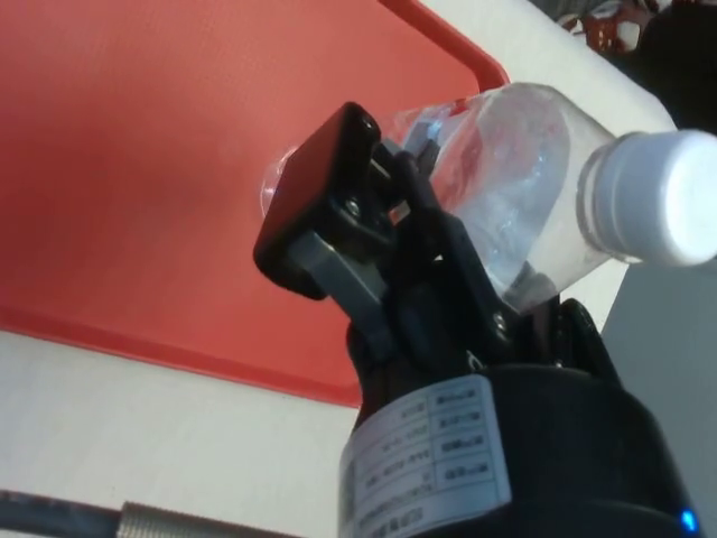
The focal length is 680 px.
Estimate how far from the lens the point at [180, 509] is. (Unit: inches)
17.5 inches
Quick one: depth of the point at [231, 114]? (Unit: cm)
39.7 centimeters
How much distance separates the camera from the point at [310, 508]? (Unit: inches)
19.9 inches
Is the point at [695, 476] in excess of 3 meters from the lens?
no
